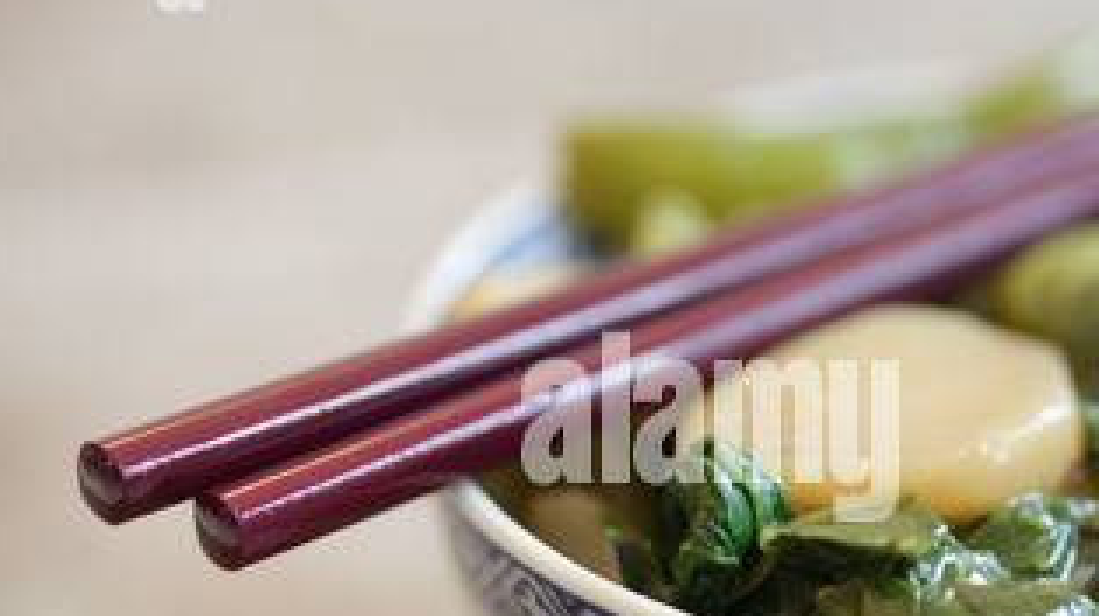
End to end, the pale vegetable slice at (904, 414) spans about 3.2 cm.
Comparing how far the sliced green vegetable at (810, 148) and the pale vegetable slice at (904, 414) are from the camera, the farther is the sliced green vegetable.
